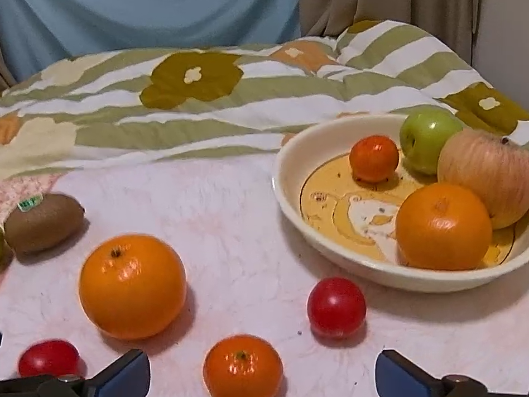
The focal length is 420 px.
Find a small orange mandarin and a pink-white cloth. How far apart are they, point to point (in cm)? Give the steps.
Small orange mandarin: pixel (243, 373), depth: about 17.8 cm
Pink-white cloth: pixel (243, 226), depth: about 29.0 cm
Difference in the image plane: about 7.2 cm
Depth difference = 29.0 - 17.8 = 11.2 cm
Straight-line distance = sqrt(difference in the image plane^2 + depth difference^2) = sqrt(7.2^2 + 11.2^2) = 13.3 cm
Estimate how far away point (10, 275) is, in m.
0.27
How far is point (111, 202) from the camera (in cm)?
32.6
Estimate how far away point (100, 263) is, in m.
0.21
